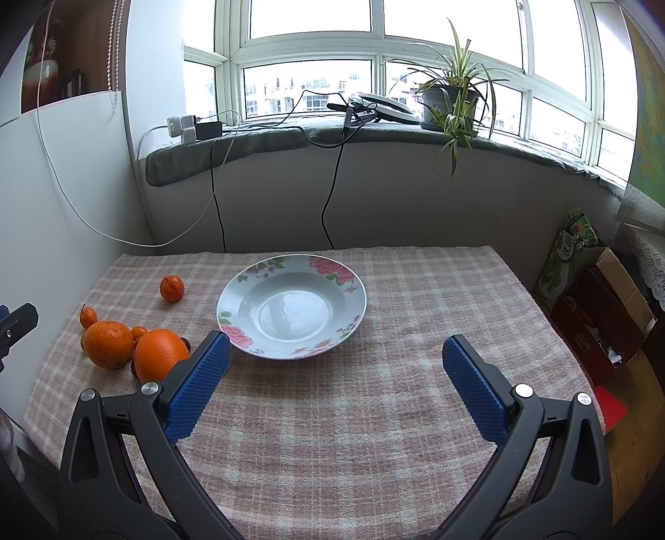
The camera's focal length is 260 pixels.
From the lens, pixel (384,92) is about one hundred three centimetres away.
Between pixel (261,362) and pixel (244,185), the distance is thirty-eight centimetres.
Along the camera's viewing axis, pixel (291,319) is thirty-one centimetres out.
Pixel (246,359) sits twenty-six centimetres from the camera.
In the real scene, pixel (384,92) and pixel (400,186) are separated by eighty-five centimetres, point to point.
